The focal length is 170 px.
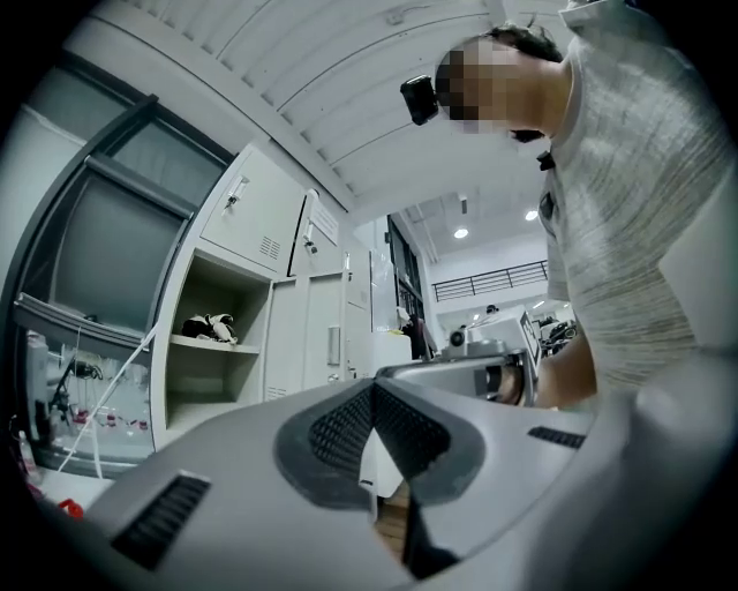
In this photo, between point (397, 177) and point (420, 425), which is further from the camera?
point (397, 177)

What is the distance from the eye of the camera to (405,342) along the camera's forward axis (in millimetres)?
1233

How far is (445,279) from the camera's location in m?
5.249

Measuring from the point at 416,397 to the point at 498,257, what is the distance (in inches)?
243.51

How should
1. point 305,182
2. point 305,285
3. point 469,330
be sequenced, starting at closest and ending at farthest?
point 469,330
point 305,285
point 305,182

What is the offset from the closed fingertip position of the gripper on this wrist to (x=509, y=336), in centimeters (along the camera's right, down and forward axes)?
(12.7, -1.4, 2.9)

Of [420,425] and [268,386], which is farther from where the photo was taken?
[268,386]

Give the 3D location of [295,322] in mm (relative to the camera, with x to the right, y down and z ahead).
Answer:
(-194, 72, 435)

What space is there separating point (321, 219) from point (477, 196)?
413.9 centimetres

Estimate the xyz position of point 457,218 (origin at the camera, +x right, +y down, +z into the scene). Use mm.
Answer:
(2301, -2011, 4060)

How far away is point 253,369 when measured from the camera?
18.30 inches

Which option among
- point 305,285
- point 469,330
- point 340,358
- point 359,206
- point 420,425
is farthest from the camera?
point 359,206

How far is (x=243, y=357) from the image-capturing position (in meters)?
0.503

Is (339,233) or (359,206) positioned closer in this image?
(339,233)

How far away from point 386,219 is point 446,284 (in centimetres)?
330.6

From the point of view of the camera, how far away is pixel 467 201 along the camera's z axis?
343.8cm

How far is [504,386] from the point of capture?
0.401 ft

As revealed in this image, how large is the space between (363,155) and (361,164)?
10.5 centimetres

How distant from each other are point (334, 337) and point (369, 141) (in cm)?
172.7

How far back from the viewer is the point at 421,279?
206.95 inches

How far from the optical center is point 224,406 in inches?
17.86

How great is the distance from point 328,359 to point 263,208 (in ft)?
1.716

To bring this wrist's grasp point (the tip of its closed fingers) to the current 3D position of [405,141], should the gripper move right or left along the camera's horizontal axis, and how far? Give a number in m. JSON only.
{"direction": "right", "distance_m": 0.317}

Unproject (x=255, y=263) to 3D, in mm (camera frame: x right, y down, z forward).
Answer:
(-335, -93, 455)

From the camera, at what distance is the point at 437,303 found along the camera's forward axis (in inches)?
204.50

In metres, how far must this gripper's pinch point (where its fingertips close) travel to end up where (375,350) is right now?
0.900

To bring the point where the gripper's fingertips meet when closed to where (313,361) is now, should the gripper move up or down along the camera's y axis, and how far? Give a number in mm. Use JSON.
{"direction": "down", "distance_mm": 109}
